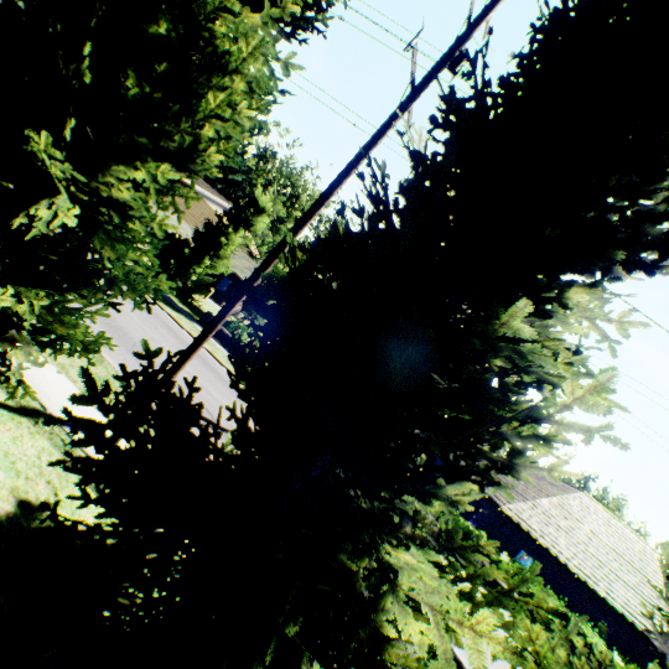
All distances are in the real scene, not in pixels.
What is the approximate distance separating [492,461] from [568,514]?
1031 inches

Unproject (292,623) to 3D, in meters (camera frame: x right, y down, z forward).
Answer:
(-0.22, 1.53, 2.08)

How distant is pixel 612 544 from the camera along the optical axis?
24.1 meters

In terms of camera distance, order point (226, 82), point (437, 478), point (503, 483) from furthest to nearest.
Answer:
1. point (226, 82)
2. point (437, 478)
3. point (503, 483)

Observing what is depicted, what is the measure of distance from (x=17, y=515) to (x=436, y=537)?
16.7ft

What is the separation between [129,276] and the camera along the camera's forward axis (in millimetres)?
6546

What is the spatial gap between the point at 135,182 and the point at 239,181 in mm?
57457

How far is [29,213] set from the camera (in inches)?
201

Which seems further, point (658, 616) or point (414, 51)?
point (658, 616)

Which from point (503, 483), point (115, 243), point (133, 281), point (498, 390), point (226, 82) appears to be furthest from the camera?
point (133, 281)

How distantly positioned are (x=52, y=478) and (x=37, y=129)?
488cm

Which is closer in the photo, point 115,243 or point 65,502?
point 115,243

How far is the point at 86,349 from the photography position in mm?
6289

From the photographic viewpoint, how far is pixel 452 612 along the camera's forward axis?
276 cm

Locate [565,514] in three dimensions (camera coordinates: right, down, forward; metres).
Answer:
(14.27, 11.11, 24.13)

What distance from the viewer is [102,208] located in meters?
5.57

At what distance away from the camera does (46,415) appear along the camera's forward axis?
22.3 ft

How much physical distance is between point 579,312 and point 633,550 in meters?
29.8

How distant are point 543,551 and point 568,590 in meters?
2.24

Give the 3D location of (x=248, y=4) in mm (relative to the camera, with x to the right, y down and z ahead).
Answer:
(-1206, -4649, 5657)

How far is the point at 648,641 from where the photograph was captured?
20149 millimetres

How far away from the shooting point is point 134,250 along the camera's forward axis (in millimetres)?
5158

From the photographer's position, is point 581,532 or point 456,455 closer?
point 456,455
